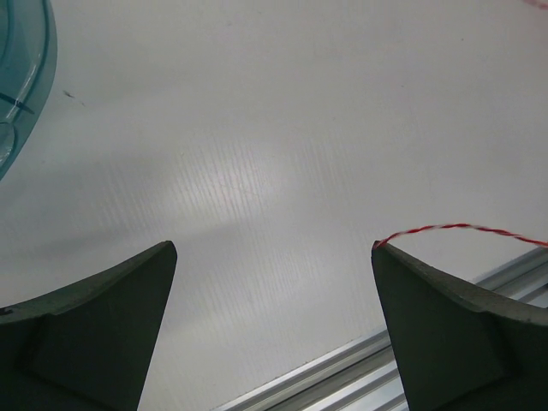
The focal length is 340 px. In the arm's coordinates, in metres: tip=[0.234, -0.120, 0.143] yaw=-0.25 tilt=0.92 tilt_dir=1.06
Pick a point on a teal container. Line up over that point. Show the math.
Teal container: at (27, 23)
Where the gripper would land: (221, 230)
Error right in the picture ≈ -0.107 m
Error up in the picture ≈ 0.107 m
Picture right, in the arm's axes = (cos(yaw), sin(yaw)) = (cos(-0.25), sin(-0.25)) = (0.969, -0.247)
Picture up, in the arm's axes = (-sin(yaw), cos(yaw)) = (0.247, 0.969)
Move = error right · picture right + error up · picture up = -0.107 · (0.969, -0.247) + 0.107 · (0.247, 0.969) = (-0.077, 0.130) m
New position = tip + move = (0.234, -0.120) + (-0.077, 0.130) = (0.157, 0.010) m
Distance to move = √((-0.077)² + 0.130²) = 0.151 m
Lined up to begin with (within 0.02 m)? 0.151 ≥ 0.02, so no
